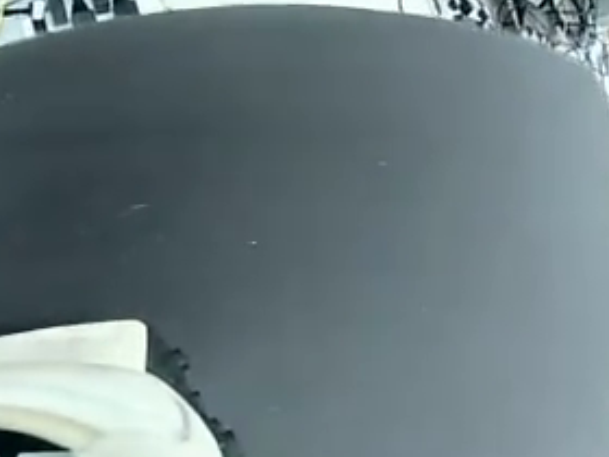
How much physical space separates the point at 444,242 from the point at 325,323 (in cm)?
9.1

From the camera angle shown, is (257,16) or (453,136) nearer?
(257,16)

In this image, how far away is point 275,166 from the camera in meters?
0.226

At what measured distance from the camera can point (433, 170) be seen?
266 millimetres

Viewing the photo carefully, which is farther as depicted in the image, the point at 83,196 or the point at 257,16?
the point at 257,16

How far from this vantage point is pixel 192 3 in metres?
1.002

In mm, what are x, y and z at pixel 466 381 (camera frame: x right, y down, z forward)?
(108, 90, 270)

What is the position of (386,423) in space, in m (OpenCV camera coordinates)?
(0.051, 0.107, 0.244)

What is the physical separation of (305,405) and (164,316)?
0.285 feet

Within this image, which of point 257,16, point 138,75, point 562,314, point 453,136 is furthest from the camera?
point 562,314

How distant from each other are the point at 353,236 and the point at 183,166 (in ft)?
0.304

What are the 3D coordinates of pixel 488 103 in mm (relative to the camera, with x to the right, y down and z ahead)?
(129, -90, 293)

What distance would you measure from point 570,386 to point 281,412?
0.264 meters

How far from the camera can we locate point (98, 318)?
18.8 centimetres

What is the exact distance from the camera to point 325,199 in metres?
0.236

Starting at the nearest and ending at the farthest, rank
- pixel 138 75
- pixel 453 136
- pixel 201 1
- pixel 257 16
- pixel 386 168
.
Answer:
pixel 138 75, pixel 257 16, pixel 386 168, pixel 453 136, pixel 201 1

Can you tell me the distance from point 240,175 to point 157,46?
0.077 m

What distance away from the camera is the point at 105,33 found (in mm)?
199

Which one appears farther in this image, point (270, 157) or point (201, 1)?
point (201, 1)

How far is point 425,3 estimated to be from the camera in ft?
4.241

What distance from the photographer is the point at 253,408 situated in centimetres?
21.3

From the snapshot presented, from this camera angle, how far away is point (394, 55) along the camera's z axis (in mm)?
263

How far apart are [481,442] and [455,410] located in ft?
0.138
